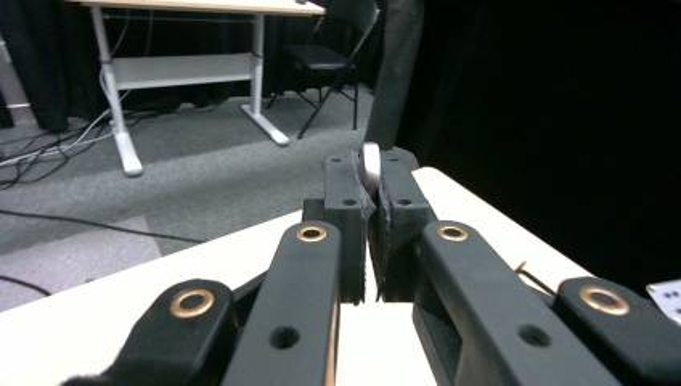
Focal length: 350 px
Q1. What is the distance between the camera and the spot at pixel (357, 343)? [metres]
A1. 0.409m

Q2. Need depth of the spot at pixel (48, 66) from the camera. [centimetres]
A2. 161.7cm

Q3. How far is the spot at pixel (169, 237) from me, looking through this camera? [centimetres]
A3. 132.1cm

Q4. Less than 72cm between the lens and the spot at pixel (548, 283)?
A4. Yes

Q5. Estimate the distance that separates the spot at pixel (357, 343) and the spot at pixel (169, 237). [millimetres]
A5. 1130mm

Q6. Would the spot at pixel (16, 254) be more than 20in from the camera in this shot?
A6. Yes

